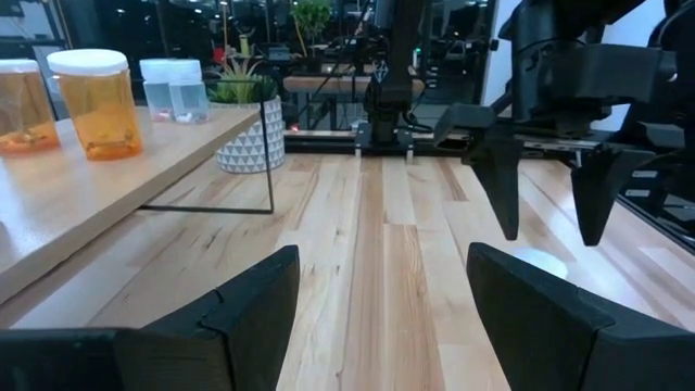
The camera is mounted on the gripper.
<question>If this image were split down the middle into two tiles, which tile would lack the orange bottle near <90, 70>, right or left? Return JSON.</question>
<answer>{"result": "right"}</answer>
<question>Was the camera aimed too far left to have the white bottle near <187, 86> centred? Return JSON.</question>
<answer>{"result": "no"}</answer>
